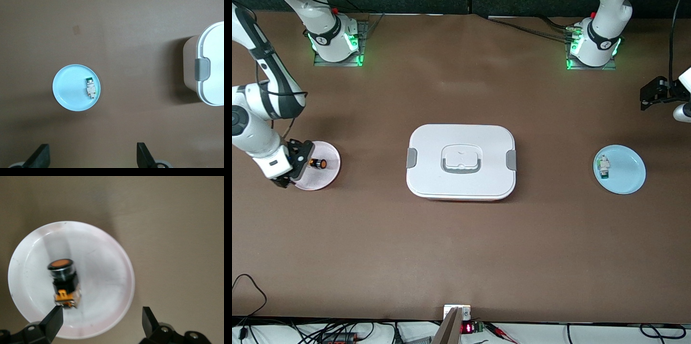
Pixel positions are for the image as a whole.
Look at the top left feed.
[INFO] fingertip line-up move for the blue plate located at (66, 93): 13.8 cm left, then 1.4 cm up
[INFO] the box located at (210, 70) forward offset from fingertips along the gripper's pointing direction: 25.9 cm
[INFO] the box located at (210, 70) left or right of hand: Right
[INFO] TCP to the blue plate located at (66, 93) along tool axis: 42.3 cm
